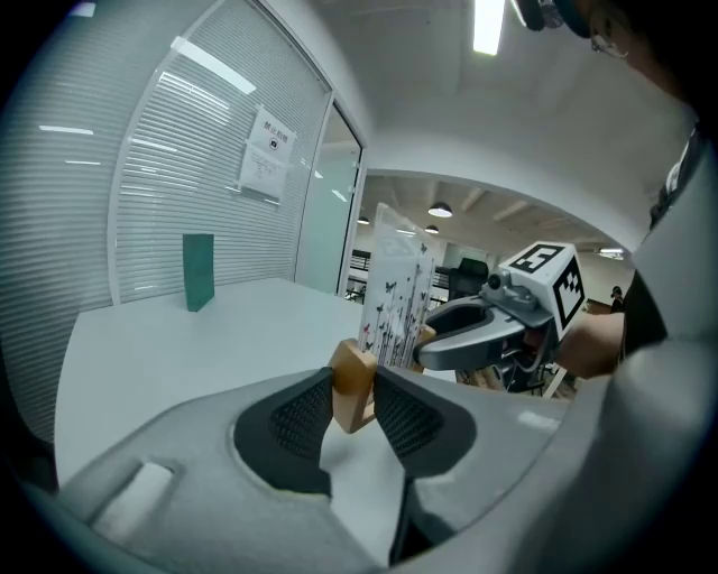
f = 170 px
please estimate depth for the spot at (398, 385)
a: 8 cm b: 12 cm c: 6 cm
a
which is deeper the spot at (220, 301) or the spot at (252, 154)
a: the spot at (252, 154) b: the spot at (220, 301)
a
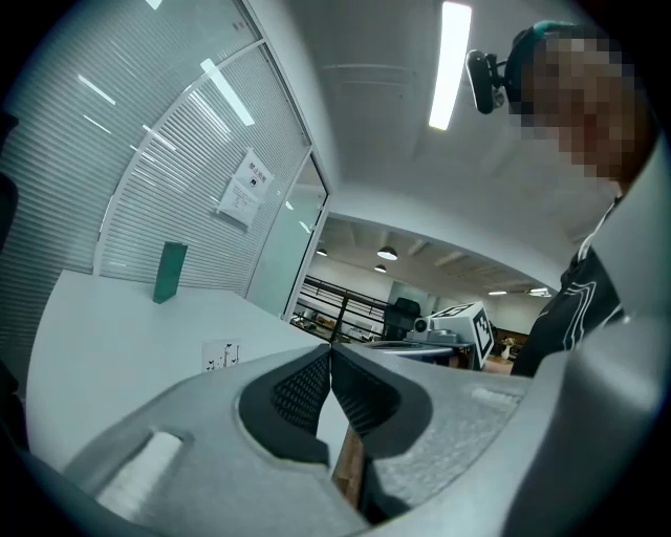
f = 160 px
please estimate depth for the spot at (369, 243)
a: 245 cm b: 491 cm c: 122 cm d: 61 cm
b
which is deeper the spot at (354, 143) or the spot at (212, 188)
a: the spot at (354, 143) b: the spot at (212, 188)
a
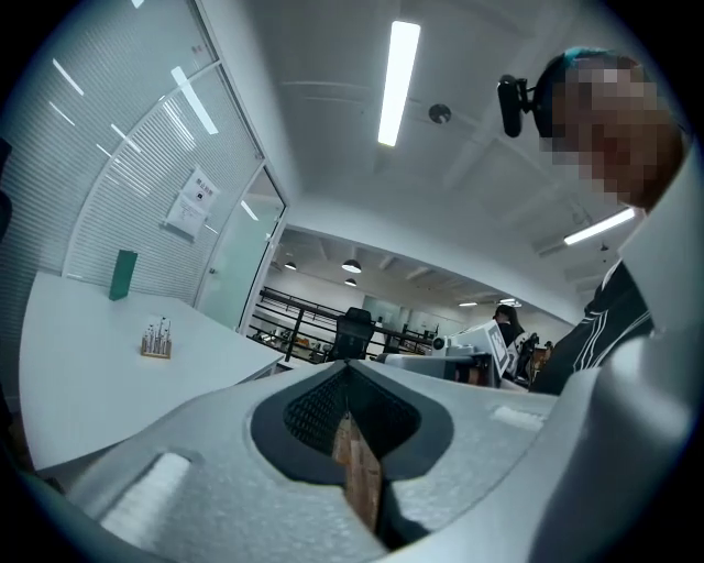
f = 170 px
please estimate depth for the spot at (320, 229)
a: 2678 cm b: 254 cm c: 1221 cm d: 556 cm
b
which is deeper the spot at (255, 198) or the spot at (295, 277)
a: the spot at (295, 277) b: the spot at (255, 198)
a
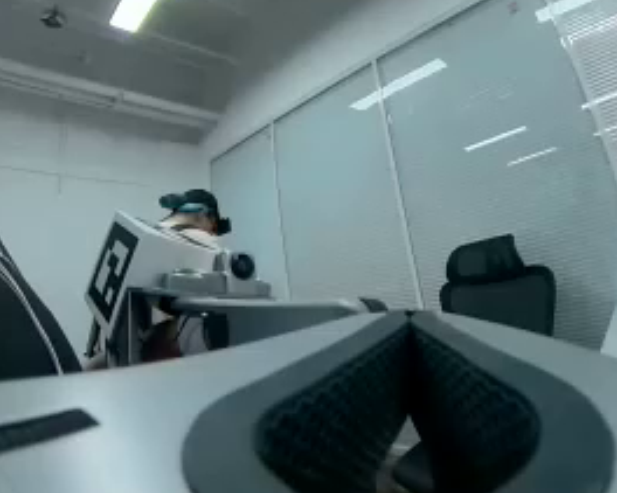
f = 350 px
please estimate depth for the spot at (358, 171)
a: 146 cm b: 213 cm c: 100 cm
b
which is deeper the spot at (517, 293) or the spot at (365, 188)
a: the spot at (517, 293) b: the spot at (365, 188)
b
